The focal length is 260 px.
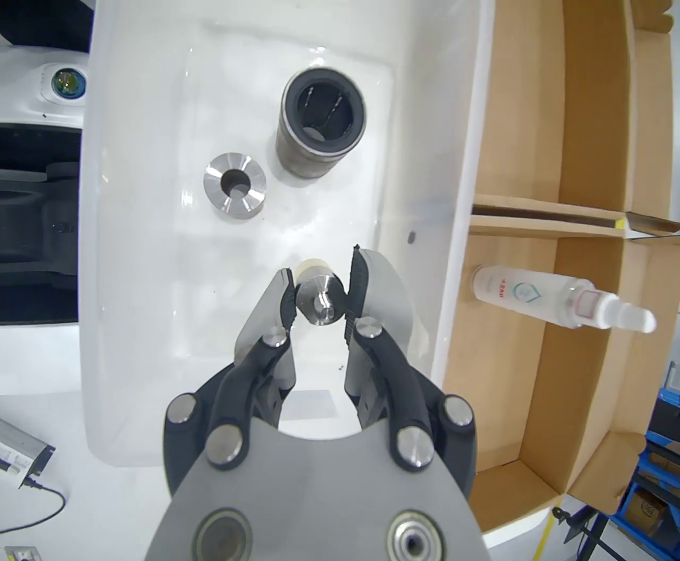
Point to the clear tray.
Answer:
[138, 371]

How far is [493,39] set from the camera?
0.234 metres

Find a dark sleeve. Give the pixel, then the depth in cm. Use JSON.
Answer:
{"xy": [320, 129], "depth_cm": 19.4}

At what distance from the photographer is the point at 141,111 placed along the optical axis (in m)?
0.147

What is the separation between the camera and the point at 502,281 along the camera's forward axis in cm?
23.1

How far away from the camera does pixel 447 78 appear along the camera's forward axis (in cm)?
16.1

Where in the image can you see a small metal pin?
(317, 309)

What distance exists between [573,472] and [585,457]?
0.049 meters

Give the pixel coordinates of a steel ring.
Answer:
(233, 185)

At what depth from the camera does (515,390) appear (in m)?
0.308

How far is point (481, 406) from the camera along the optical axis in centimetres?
29.7

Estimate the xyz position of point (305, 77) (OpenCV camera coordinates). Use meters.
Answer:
(-0.015, -0.109, 0.142)

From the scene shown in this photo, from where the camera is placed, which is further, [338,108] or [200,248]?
[200,248]

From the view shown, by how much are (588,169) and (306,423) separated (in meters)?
0.370

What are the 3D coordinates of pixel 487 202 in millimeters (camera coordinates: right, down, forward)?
(114, -48, 183)

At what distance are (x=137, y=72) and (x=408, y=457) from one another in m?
0.216

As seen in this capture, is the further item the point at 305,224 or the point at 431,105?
the point at 305,224

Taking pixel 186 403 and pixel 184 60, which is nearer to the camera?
pixel 186 403

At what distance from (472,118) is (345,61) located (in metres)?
0.133

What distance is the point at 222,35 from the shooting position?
0.607ft

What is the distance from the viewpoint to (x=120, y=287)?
0.139 m
